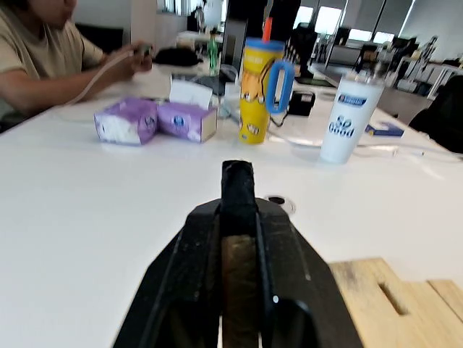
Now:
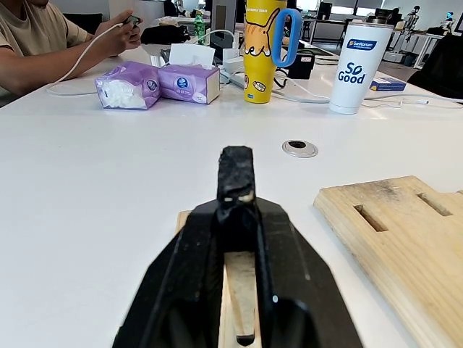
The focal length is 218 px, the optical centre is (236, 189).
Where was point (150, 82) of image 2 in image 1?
[147, 118]
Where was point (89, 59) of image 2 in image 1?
[98, 85]
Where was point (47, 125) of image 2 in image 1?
[42, 157]
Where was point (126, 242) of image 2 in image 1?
[81, 309]
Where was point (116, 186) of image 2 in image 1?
[87, 239]
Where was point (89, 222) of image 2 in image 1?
[52, 282]
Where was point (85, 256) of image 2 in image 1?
[41, 321]
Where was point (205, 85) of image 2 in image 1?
[199, 125]
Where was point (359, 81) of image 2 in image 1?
[349, 134]
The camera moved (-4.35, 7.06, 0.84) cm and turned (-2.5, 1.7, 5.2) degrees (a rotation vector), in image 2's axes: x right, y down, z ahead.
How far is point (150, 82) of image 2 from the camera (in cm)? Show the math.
In image 1: (147, 118)
Lens distortion: small
With the camera's turn undone = (147, 118) rotated by (2.5, -1.7, -5.2) degrees = (131, 115)
Shift in y = 115 - 82 = 33 px
Pixels from centre = 115 - 189 = -74 px
Depth = (focal length × move down - pixels from centre × move ahead) / shift = (218 × 7.06 - (-74) × 0.84) / 33 = (1539.08 - (-62.16)) / 33 = 1601.24 / 33 = 48.5 cm
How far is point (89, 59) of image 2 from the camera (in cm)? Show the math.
In image 1: (98, 85)
Lens distortion: small
With the camera's turn undone = (98, 85) rotated by (2.5, -1.7, -5.2) degrees = (76, 85)
Shift in y = 85 - 59 = 26 px
Pixels from centre = 85 - 189 = -104 px
Depth = (focal length × move down - pixels from centre × move ahead) / shift = (218 × 7.06 - (-104) × 0.84) / 26 = (1539.08 - (-87.36)) / 26 = 1626.44 / 26 = 62.6 cm
